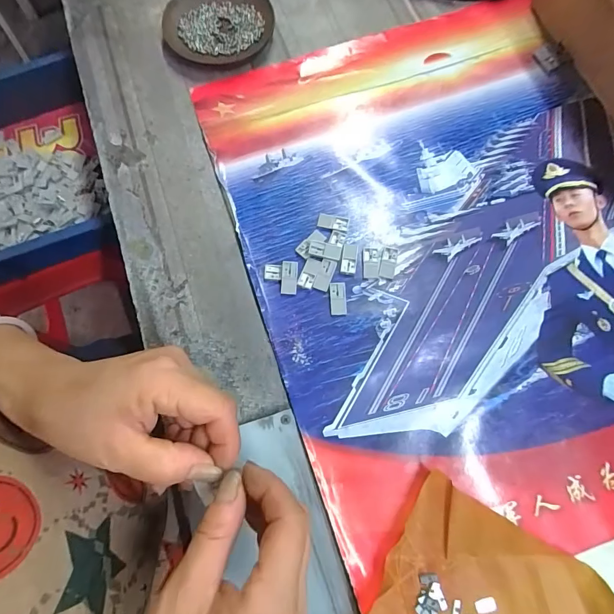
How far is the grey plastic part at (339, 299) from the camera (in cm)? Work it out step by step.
Edge pixels: (337, 282), (338, 316)
True span ≈ 2.9 cm
Span in pixels = √((338 - 337)² + (316 - 282)²) = 34 px
Focal length ≈ 370 px
Depth = focal length · true span / span in pixels = 370 · 2.9 / 34 = 31.6 cm
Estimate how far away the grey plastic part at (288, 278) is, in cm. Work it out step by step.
Edge pixels: (290, 261), (288, 295)
True span ≈ 3.0 cm
Span in pixels = √((290 - 288)² + (295 - 261)²) = 34 px
Depth = focal length · true span / span in pixels = 370 · 3.0 / 34 = 32.6 cm
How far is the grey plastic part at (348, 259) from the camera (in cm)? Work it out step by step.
Edge pixels: (351, 244), (347, 275)
True span ≈ 2.7 cm
Span in pixels = √((351 - 347)² + (275 - 244)²) = 31 px
Depth = focal length · true span / span in pixels = 370 · 2.7 / 31 = 32.2 cm
